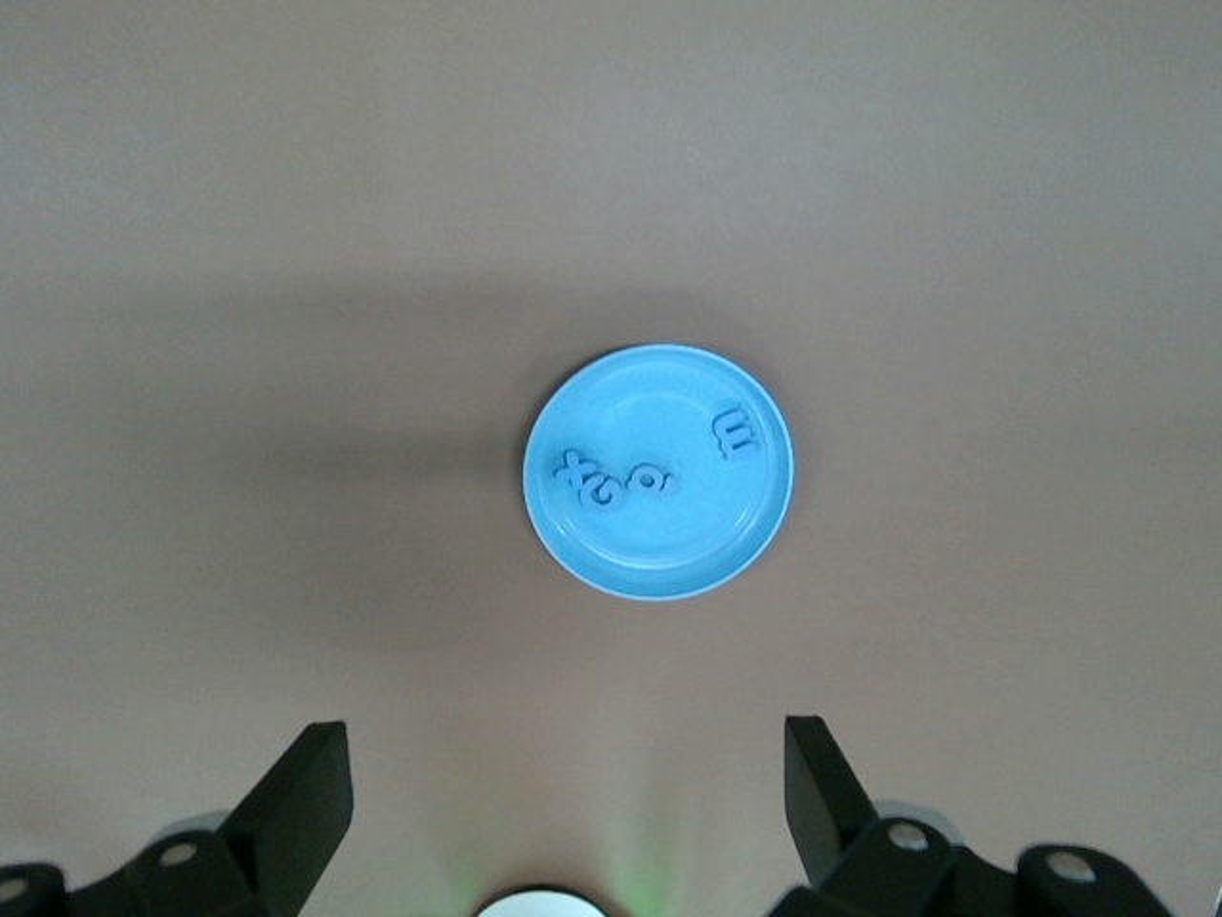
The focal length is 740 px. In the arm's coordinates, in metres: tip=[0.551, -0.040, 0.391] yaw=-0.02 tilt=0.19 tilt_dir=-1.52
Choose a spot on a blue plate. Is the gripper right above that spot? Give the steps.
Blue plate: pixel (659, 453)
Going straight down, the gripper lands at: (586, 384)
Offset right in the picture: about 0.054 m
Offset up in the picture: about -0.055 m
Picture right, in the arm's axes = (cos(yaw), sin(yaw)) = (cos(-0.02), sin(-0.02)) = (1.000, -0.020)
Picture up, in the arm's axes = (-sin(yaw), cos(yaw)) = (0.020, 1.000)
Move = offset right * picture right + offset up * picture up = 0.054 * (1.000, -0.020) + (-0.055) * (0.020, 1.000) = (0.053, -0.056) m
Target = tip + move = (0.551, -0.040) + (0.053, -0.056) = (0.604, -0.096) m
Distance to move = sqrt(0.053^2 + (-0.056)^2) = 0.077 m
Lined up (within 0.02 m)? 0.077 >= 0.02, so no
